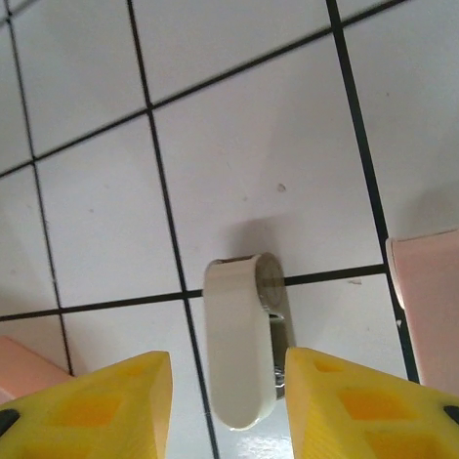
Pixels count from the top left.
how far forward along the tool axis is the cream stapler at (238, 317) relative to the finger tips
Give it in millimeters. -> ~49 mm
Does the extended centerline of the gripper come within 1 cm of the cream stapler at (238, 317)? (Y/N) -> N
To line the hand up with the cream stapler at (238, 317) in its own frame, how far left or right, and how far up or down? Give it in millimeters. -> right: 6 mm / down: 24 mm
